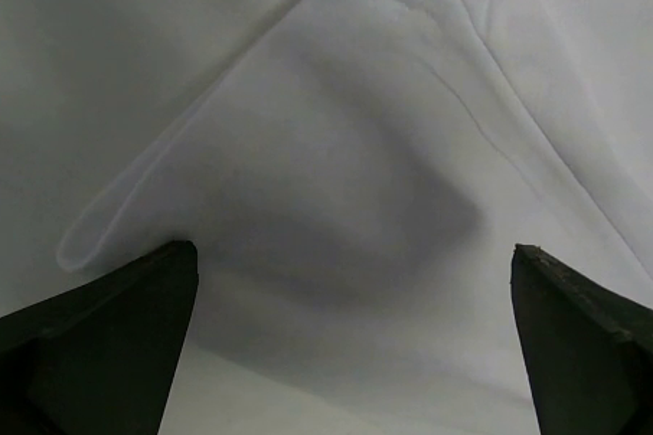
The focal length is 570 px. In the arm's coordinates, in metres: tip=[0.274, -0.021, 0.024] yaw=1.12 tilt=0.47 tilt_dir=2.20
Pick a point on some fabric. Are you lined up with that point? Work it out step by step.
Fabric: at (578, 58)
Where the gripper would land: (339, 225)
Gap right in the picture ≈ 0.066 m
Gap up in the picture ≈ 0.045 m
Picture right, in the arm's axes = (cos(yaw), sin(yaw)) = (cos(1.12), sin(1.12)) = (0.436, 0.900)
Picture up, in the arm's axes = (-sin(yaw), cos(yaw)) = (-0.900, 0.436)
Move = gap right × picture right + gap up × picture up = 0.066 × (0.436, 0.900) + 0.045 × (-0.900, 0.436) = (-0.012, 0.079) m
Goal = tip + move = (0.274, -0.021) + (-0.012, 0.079) = (0.262, 0.058) m
Distance to move = √((-0.012)² + 0.079²) = 0.080 m
Lined up (within 0.02 m)? 0.080 ≥ 0.02, so no
